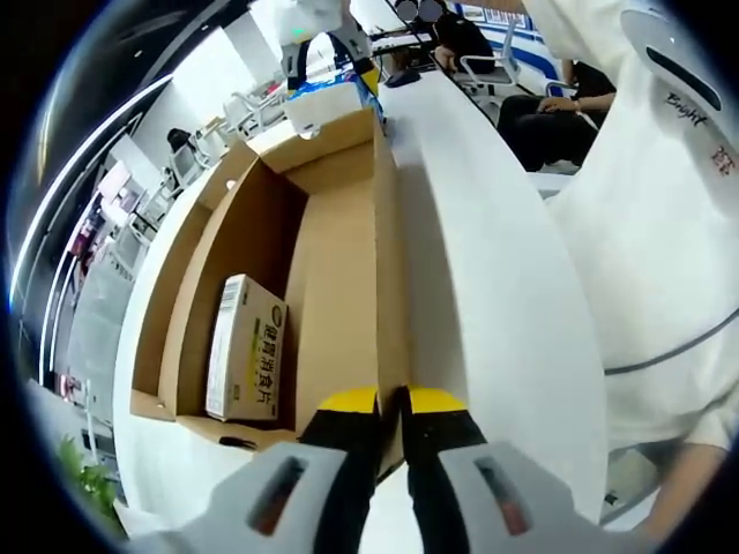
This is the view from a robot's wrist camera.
Find the distance between the surface at column 434, row 92 and the camera.
1. 21cm
2. 40cm
3. 11cm
=> 2
How far is the surface at column 251, row 256 from where the picture was taken?
1. 14cm
2. 22cm
=> 2
Which is nearer to the camera, would you say: the surface at column 472, row 195 or the surface at column 247, row 428?
1. the surface at column 247, row 428
2. the surface at column 472, row 195
=> 1
